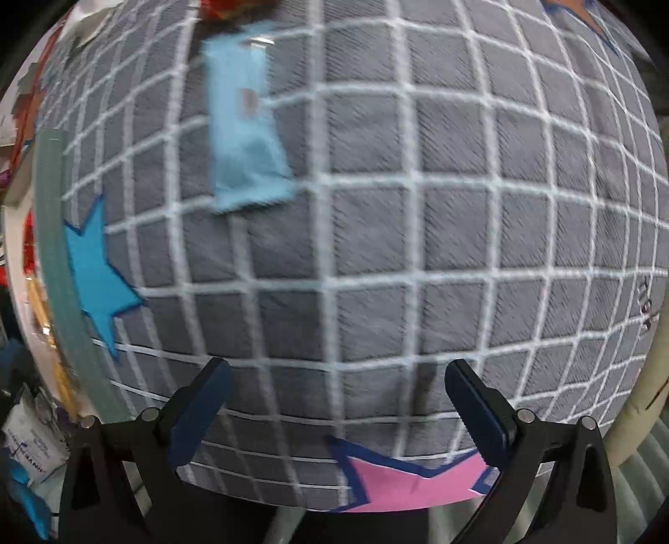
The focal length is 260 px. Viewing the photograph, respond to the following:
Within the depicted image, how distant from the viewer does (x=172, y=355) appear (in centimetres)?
13.8

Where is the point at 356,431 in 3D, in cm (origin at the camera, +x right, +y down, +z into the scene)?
(1.5, 9.5, 14.4)

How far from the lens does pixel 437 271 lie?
111 millimetres

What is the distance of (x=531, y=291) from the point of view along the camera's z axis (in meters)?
0.11

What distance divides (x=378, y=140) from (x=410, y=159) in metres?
0.02

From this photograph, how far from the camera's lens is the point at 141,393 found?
0.15 m

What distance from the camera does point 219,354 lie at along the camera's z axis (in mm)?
134

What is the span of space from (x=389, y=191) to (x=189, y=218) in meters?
0.10

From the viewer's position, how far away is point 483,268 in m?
0.11

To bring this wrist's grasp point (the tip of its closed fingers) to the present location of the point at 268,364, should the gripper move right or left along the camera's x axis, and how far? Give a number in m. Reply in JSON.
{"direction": "left", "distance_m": 0.037}

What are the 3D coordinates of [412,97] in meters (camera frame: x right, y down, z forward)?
(0.035, -0.083, 0.087)

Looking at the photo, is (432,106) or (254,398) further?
(254,398)

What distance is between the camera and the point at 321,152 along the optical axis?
0.324 ft

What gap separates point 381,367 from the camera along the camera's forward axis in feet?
0.42

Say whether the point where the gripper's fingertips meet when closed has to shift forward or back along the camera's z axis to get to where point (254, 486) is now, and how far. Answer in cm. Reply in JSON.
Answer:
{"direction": "forward", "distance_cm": 4.8}

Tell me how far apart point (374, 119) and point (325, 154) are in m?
0.03

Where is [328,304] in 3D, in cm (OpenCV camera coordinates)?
(-0.2, 0.9, 11.8)

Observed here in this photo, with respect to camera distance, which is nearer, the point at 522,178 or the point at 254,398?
the point at 522,178

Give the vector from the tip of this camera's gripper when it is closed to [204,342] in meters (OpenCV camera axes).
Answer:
(-0.076, -0.002, 0.003)

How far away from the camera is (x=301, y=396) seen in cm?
13.7

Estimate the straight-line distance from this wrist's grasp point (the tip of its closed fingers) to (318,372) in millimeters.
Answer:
14

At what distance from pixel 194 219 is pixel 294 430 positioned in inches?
5.58

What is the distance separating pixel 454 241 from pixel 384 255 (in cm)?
3.4

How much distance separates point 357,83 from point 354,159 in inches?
1.51
